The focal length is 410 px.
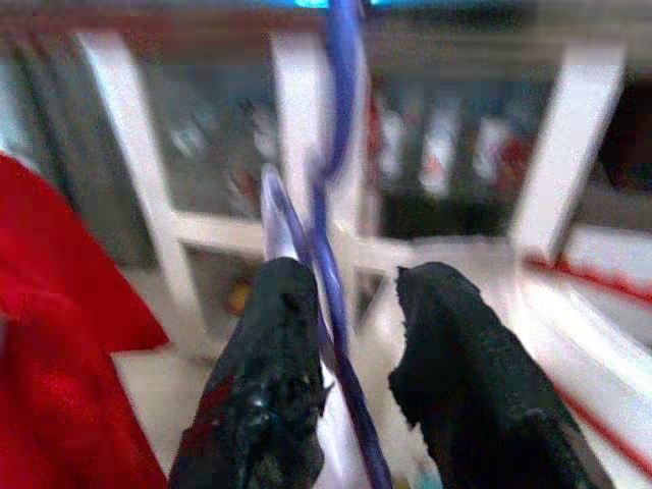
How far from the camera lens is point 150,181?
2.629 feet

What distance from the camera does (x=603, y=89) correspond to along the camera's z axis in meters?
0.501

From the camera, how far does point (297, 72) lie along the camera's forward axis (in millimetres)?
567

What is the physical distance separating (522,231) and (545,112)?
19.0cm

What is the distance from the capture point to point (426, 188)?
71.0 cm

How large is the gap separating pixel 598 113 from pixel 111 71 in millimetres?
722

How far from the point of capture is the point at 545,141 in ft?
1.880

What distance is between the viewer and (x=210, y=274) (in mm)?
959

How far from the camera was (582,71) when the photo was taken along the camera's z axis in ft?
1.671

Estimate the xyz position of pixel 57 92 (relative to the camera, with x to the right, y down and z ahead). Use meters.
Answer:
(-0.716, -0.395, 1.082)

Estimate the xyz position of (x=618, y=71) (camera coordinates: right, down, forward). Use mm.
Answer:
(346, -202, 487)

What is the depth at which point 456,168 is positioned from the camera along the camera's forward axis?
0.679 metres

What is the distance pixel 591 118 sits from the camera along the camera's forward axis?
0.520 m

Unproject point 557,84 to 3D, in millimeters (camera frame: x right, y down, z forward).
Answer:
(295, -202, 525)
